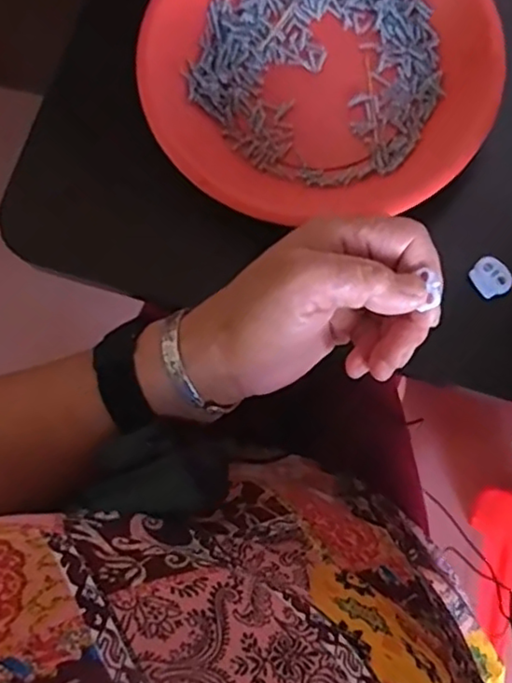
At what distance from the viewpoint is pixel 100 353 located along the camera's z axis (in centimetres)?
31.2

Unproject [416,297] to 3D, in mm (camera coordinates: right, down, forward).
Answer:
(70, -19, 274)

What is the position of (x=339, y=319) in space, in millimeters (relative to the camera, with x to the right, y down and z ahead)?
(43, -11, 322)

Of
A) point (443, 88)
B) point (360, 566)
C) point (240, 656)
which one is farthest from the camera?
point (443, 88)

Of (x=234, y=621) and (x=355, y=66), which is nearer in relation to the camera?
(x=234, y=621)

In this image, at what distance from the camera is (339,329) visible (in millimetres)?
325

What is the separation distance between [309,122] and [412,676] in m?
0.290

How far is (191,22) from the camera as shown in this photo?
0.384 metres

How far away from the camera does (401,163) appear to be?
358mm

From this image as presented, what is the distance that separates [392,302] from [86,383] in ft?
0.507

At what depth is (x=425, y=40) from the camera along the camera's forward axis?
0.373m

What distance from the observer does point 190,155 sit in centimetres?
35.4

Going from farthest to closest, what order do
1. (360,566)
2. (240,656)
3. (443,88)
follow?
(443,88) → (360,566) → (240,656)

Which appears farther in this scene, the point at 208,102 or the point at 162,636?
the point at 208,102

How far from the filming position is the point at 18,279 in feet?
5.174

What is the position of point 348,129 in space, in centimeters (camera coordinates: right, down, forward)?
(5.4, -12.0, 36.8)

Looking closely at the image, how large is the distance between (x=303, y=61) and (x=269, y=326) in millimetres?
192

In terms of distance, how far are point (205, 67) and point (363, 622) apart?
31.0cm

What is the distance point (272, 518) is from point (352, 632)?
0.324ft

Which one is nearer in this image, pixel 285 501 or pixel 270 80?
pixel 285 501

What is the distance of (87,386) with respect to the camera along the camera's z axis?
0.321m

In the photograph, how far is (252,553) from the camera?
0.972 feet

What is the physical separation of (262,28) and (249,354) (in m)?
0.214
